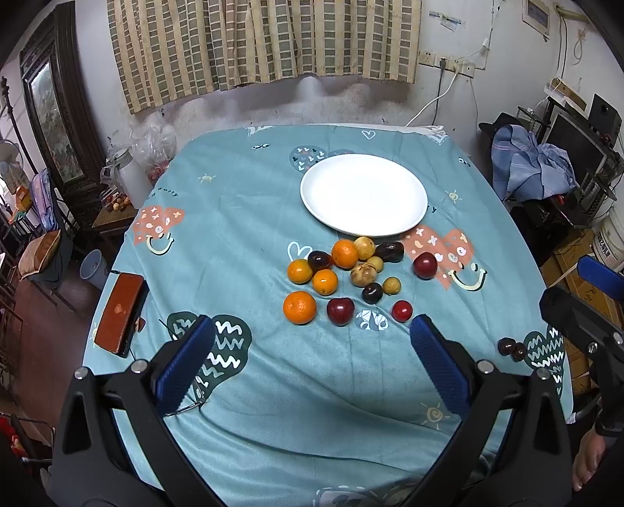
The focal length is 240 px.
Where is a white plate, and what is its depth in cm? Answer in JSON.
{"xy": [369, 196], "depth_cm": 48.5}
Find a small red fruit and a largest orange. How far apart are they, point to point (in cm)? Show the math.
Small red fruit: pixel (341, 309), depth: about 31.3 cm
Largest orange: pixel (300, 305), depth: about 31.5 cm
Difference across the image: about 5.6 cm
Depth difference = 31.5 - 31.3 = 0.2 cm
Straight-line distance = sqrt(difference across the image^2 + depth difference^2) = sqrt(5.6^2 + 0.2^2) = 5.6 cm
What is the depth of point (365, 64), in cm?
76.4
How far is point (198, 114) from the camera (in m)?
1.038
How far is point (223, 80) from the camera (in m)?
0.796
